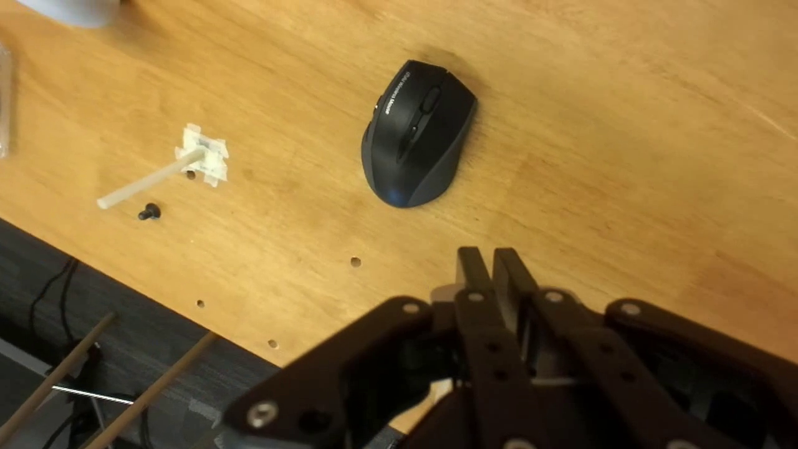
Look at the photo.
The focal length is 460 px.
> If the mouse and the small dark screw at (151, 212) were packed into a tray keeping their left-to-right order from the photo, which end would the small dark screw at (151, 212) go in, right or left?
Left.
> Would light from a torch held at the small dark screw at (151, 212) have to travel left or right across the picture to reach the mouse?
Right.
